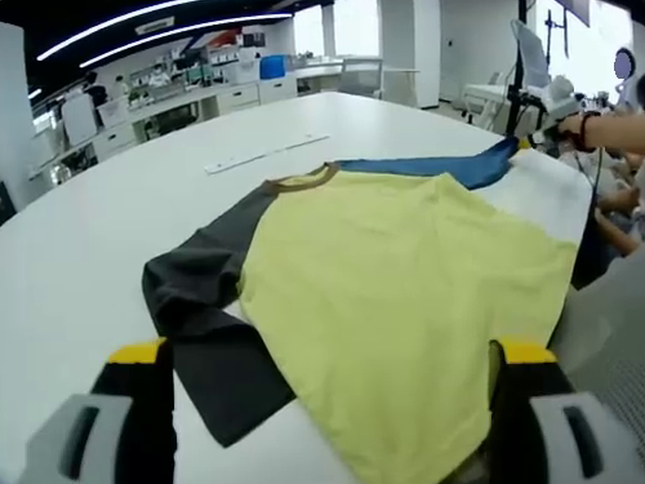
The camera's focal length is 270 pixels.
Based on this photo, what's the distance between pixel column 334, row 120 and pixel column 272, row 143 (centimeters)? Approximately 24.0 cm.
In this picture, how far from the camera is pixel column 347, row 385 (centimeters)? Approximately 18.4 cm.
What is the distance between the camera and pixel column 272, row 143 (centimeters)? Approximately 61.9 cm.
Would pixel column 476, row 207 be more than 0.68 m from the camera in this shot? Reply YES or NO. NO.
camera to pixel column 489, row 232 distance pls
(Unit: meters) Approximately 0.305 m.
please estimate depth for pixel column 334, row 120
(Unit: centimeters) Approximately 75.3 cm.
